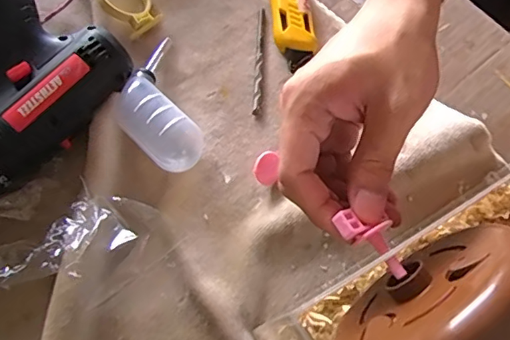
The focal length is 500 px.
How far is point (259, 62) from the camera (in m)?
0.393
